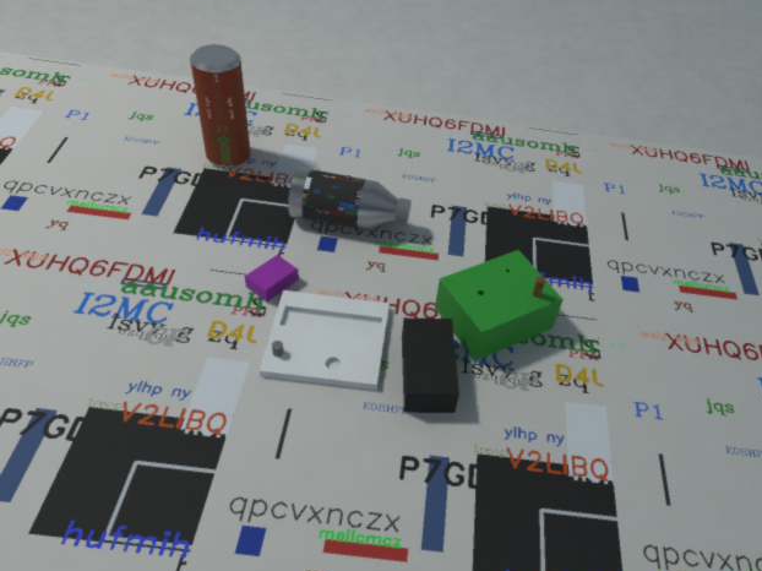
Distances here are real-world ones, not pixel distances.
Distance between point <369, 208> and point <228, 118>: 19.8 centimeters
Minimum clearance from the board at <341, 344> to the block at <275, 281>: 0.4 centimeters
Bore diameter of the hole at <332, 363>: 1.5 centimeters
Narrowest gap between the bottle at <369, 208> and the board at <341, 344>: 9.8 centimeters
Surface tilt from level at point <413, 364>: 0 degrees
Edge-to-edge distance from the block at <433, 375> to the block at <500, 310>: 0.9 centimeters
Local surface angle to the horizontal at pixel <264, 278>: 1 degree
